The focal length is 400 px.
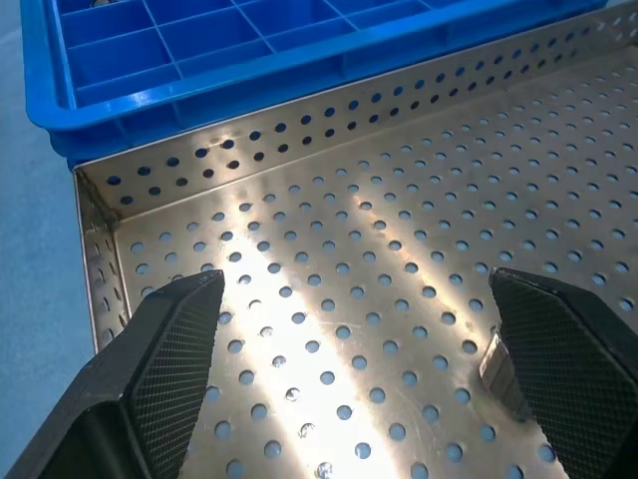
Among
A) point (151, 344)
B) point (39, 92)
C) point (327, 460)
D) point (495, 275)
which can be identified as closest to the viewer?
point (151, 344)

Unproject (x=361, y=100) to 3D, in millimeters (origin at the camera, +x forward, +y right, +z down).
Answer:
(244, 32, -87)

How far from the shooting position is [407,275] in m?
0.204

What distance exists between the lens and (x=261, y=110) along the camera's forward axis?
218 mm

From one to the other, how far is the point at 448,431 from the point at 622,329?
0.114m

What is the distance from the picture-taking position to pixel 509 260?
20.8 centimetres

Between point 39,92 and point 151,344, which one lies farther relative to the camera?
point 39,92

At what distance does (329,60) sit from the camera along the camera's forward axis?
0.754ft

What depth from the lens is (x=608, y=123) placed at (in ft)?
0.883

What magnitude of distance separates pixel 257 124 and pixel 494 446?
194 mm

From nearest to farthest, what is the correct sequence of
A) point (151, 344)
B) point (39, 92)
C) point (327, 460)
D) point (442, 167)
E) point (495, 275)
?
point (151, 344) → point (495, 275) → point (327, 460) → point (39, 92) → point (442, 167)

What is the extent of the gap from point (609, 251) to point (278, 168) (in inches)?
7.70

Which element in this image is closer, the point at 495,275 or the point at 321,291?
the point at 495,275

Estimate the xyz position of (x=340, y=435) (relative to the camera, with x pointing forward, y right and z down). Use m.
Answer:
(0.161, 0.013, 0.081)

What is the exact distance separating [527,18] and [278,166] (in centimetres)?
20.4

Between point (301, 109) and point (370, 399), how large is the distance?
16.0 cm

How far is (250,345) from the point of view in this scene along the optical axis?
0.186m

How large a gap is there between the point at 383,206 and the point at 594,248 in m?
0.117

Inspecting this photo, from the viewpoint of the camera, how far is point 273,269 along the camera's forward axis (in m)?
0.209

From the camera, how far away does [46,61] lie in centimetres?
21.2

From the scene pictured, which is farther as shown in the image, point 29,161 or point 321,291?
point 29,161

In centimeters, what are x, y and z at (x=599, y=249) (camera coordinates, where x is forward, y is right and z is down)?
(21.1, 15.8, 0.6)

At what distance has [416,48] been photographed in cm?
25.0
